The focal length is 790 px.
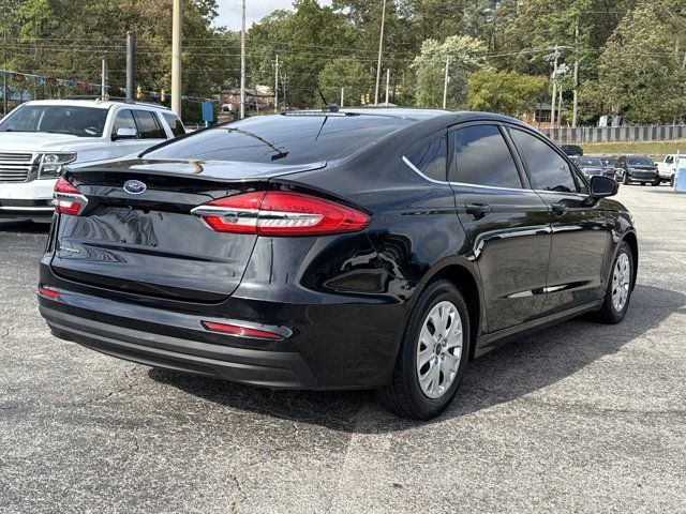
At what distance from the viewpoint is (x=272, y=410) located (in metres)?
4.04

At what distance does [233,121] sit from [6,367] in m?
2.00

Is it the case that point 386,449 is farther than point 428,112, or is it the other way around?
point 428,112

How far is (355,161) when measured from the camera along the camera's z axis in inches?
150

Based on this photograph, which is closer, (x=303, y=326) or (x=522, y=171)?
(x=303, y=326)

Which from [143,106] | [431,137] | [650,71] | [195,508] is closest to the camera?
[195,508]

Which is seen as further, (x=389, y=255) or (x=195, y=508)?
(x=389, y=255)

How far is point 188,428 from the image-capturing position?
3.75 metres

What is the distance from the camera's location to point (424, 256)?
378cm

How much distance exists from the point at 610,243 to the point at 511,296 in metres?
1.85

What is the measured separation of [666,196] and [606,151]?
149 ft

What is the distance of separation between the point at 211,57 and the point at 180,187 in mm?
73819

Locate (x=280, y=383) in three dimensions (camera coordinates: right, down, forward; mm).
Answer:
(-270, 548, 3412)

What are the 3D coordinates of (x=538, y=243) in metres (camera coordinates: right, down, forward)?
(1.22, -0.08, 4.93)

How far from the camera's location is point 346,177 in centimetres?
365

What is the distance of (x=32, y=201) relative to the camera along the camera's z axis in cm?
994

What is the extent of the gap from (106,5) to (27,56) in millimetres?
9496

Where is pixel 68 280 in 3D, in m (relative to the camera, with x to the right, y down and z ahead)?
(-1.34, 0.11, 3.85)

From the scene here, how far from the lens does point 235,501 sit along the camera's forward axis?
119 inches

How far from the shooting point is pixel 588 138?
76.1m

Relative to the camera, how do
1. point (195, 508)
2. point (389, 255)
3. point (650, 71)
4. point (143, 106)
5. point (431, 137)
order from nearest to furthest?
1. point (195, 508)
2. point (389, 255)
3. point (431, 137)
4. point (143, 106)
5. point (650, 71)

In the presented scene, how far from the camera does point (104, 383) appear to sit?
173 inches

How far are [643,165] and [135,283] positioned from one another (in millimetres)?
41731
